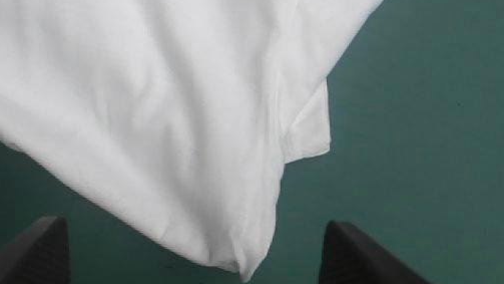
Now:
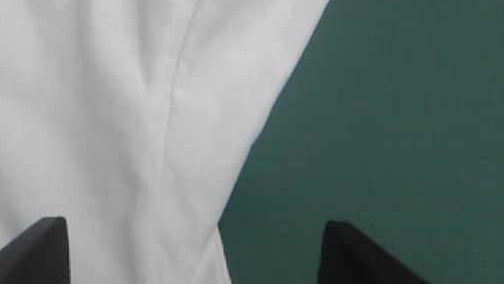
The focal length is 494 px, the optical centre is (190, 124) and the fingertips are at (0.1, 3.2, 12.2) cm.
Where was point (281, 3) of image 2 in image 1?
out of view
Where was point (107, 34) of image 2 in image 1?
out of view
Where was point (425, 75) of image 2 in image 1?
out of view
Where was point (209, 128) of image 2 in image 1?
out of view
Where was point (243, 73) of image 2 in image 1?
out of view
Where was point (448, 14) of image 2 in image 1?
out of view
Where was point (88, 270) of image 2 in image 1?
[224, 83]
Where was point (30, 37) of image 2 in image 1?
out of view
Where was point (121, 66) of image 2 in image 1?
out of view
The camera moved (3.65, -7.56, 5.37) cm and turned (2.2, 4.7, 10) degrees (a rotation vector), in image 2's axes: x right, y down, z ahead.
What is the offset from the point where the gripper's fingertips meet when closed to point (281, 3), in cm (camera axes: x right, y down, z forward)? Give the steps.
Match in image 1: out of view, so can't triangulate
Depth by eye ≈ 23.7 cm
Right of the camera = (x − centre x) × depth / focal length = (281 − 190) × 23.7 / 494 = 4.4 cm
Down from the camera = (y − centre y) × depth / focal length = (3 − 124) × 23.7 / 494 = -5.8 cm
Offset = (right, down, depth) − fingertips = (4.4, -5.8, 23.7) − (0.1, 3.2, 12.2) = (4.3, -9.0, 11.5) cm
Is that point where the fingertips would close? no
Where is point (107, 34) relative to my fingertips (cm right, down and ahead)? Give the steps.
Match in image 1: out of view, so can't triangulate
Depth by eye ≈ 22.4 cm
Right of the camera = (x − centre x) × depth / focal length = (107 − 190) × 22.4 / 494 = -3.8 cm
Down from the camera = (y − centre y) × depth / focal length = (34 − 124) × 22.4 / 494 = -4.1 cm
Offset = (right, down, depth) − fingertips = (-3.8, -4.1, 22.4) − (0.1, 3.2, 12.2) = (-3.9, -7.3, 10.2) cm
Is that point where the fingertips would close? no
